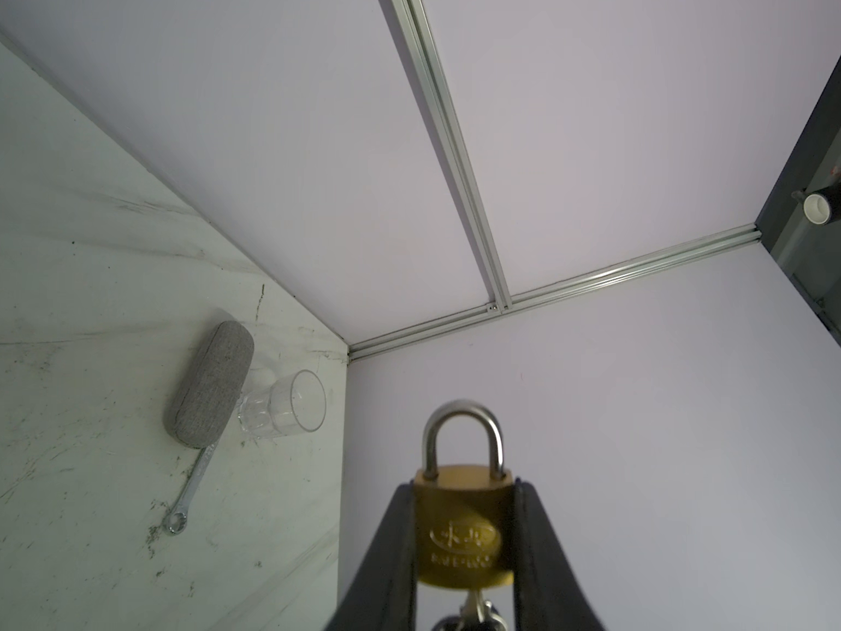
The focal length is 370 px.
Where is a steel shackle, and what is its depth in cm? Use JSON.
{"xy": [463, 406], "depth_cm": 10.0}
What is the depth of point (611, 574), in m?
0.600
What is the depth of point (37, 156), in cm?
36.1
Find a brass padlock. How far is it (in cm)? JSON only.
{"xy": [463, 495], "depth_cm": 8.1}
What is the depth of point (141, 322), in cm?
41.9
